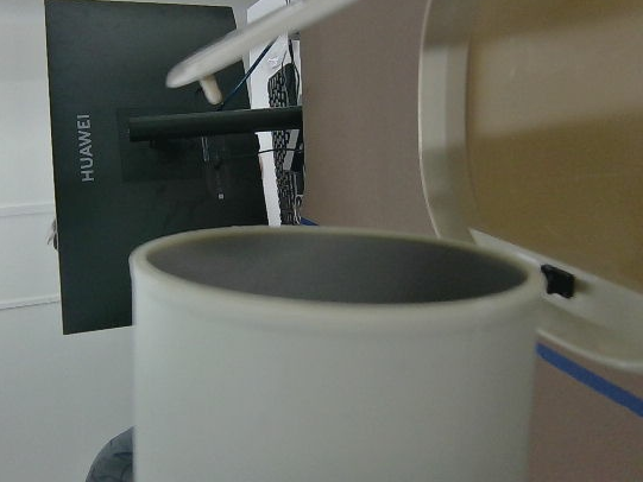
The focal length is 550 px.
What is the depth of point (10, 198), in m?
2.46
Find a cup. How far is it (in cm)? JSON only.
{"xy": [319, 354], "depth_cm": 9.6}
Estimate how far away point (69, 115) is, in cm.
83.7
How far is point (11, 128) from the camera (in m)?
2.43
